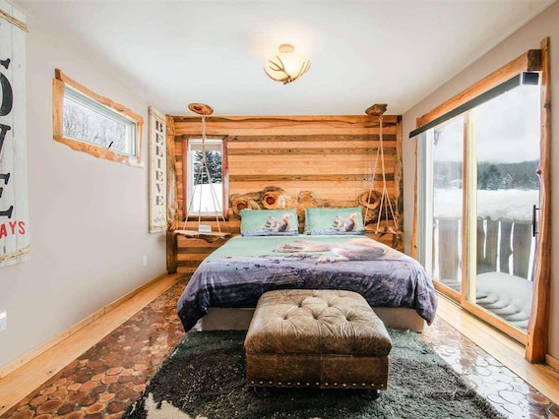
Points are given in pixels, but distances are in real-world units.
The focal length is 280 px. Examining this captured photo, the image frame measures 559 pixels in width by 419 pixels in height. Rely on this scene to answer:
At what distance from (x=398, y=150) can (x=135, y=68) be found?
335 centimetres

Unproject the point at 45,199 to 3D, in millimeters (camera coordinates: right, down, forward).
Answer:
(-1675, -74, 2074)

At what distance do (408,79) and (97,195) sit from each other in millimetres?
3225

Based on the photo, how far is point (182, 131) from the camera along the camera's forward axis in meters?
4.12

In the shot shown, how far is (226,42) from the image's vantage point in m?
2.20

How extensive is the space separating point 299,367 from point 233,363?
1.86 ft

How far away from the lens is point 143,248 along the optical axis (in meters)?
3.44

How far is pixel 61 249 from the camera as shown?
2.21 meters

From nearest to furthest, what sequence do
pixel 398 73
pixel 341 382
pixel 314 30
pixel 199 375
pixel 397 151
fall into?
pixel 341 382 < pixel 199 375 < pixel 314 30 < pixel 398 73 < pixel 397 151

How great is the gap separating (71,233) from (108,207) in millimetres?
535

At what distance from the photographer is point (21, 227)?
1.85 metres

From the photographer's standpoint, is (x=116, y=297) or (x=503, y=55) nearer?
(x=503, y=55)

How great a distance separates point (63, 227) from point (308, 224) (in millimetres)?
2512

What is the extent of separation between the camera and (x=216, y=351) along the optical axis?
6.26 ft

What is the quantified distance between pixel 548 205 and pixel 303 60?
194 cm

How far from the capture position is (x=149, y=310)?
2722 millimetres

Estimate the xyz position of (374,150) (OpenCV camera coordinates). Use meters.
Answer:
(1.38, -0.85, 4.02)

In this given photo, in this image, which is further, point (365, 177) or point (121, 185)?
point (365, 177)

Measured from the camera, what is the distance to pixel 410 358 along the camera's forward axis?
1776 millimetres

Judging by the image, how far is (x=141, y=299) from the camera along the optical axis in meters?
3.04

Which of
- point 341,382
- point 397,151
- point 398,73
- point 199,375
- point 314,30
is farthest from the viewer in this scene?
point 397,151

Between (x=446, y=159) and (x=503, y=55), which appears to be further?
(x=446, y=159)

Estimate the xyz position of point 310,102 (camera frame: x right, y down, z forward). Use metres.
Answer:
(0.39, -1.34, 3.50)
